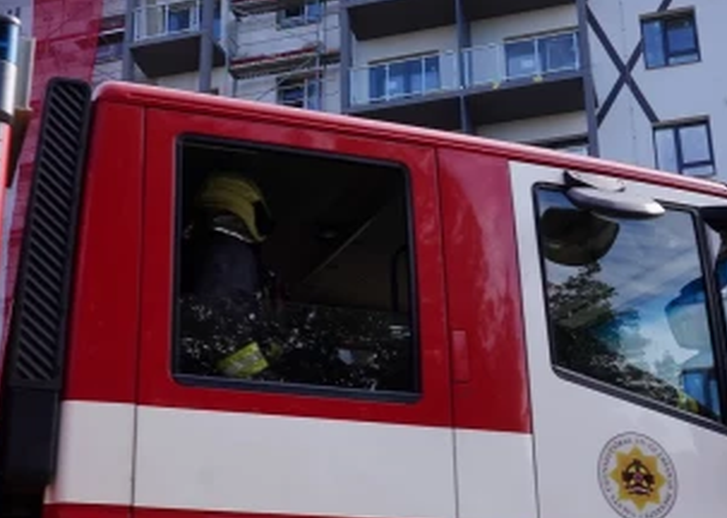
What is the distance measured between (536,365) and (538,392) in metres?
0.08

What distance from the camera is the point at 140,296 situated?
3195 millimetres

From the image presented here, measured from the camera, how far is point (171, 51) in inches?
1179

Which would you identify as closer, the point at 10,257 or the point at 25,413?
the point at 25,413

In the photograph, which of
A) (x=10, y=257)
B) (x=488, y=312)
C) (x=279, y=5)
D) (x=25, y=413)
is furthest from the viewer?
(x=279, y=5)

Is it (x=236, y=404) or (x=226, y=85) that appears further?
(x=226, y=85)

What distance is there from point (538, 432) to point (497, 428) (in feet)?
0.44

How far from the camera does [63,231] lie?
3240mm

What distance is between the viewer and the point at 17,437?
2921 millimetres

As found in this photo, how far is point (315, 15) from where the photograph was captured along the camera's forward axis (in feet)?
101

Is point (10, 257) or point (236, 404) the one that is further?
point (10, 257)

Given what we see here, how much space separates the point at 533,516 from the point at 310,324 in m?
0.86

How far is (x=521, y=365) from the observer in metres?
3.52

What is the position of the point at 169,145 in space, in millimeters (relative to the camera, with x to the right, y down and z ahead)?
(-586, -344, 3424)

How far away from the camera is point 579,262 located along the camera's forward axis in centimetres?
378

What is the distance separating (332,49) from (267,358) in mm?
27582

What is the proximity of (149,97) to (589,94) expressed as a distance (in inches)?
903

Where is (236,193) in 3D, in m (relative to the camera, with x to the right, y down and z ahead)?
(-0.40, -0.21, 3.55)

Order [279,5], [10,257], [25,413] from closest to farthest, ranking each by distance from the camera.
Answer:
[25,413] < [10,257] < [279,5]

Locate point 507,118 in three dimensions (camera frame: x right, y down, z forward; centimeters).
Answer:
(322, -317, 2692)

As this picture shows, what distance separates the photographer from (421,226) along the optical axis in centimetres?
361

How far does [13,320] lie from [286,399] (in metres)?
0.82

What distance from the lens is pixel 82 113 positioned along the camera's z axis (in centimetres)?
341
